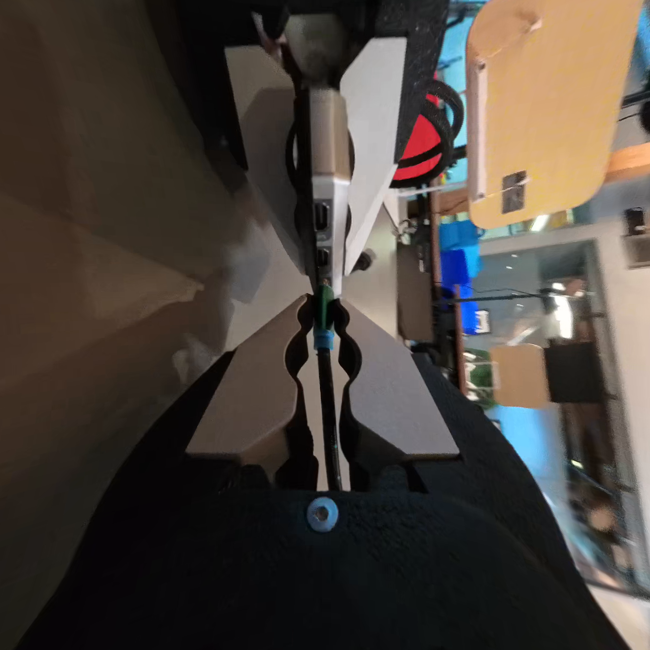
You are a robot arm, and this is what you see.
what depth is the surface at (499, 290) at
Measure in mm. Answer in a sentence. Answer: From the viewpoint of this photo, the surface at (499, 290) is 3667 mm away.
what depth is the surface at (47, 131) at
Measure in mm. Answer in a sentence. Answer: From the viewpoint of this photo, the surface at (47, 131) is 80 mm away.
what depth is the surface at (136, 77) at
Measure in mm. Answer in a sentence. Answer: From the viewpoint of this photo, the surface at (136, 77) is 105 mm away.
